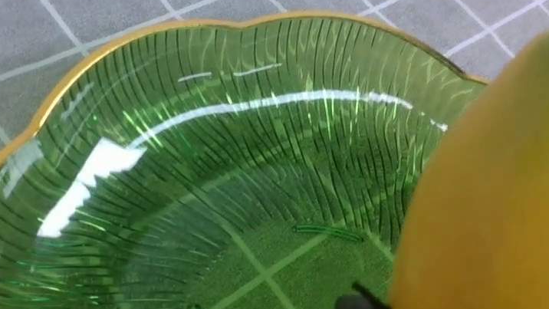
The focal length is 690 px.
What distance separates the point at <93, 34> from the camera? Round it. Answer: ~31 cm
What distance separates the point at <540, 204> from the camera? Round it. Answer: ~9 cm
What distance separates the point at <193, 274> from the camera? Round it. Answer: ~24 cm
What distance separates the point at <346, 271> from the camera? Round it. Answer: ~27 cm
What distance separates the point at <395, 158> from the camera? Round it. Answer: ~29 cm
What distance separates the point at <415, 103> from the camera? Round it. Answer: ~29 cm
